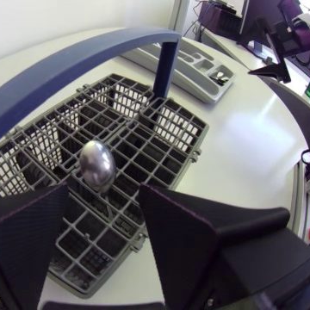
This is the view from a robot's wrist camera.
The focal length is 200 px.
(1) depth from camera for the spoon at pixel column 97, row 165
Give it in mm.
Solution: That's 122 mm.
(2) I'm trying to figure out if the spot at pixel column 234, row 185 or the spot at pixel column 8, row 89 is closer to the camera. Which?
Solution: The spot at pixel column 8, row 89 is closer to the camera.
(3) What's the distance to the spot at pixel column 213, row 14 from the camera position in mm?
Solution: Roughly 1053 mm.
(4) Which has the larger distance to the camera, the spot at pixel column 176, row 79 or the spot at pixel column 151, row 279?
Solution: The spot at pixel column 176, row 79 is deeper.
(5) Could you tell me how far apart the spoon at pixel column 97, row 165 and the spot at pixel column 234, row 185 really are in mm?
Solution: About 298 mm, straight-line.
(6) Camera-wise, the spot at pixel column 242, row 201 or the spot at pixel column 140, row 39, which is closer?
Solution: The spot at pixel column 140, row 39 is the nearer one.
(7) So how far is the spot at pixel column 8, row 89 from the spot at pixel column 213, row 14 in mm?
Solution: 1445 mm or so.
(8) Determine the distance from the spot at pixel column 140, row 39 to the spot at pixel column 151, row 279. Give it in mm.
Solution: Roughly 254 mm in a straight line.
